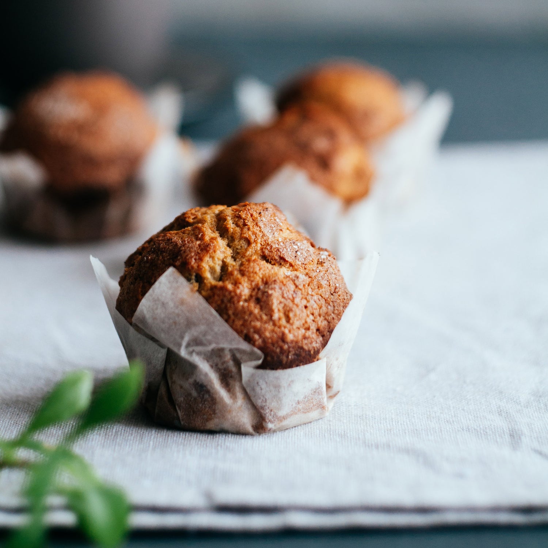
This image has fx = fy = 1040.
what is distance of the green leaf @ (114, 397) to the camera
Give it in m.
About 0.268 metres

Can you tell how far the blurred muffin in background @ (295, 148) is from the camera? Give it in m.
About 0.453 metres

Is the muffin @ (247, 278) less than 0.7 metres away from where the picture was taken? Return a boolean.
True

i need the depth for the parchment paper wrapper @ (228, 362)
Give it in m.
About 0.312 metres

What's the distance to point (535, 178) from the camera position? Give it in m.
About 0.574 metres

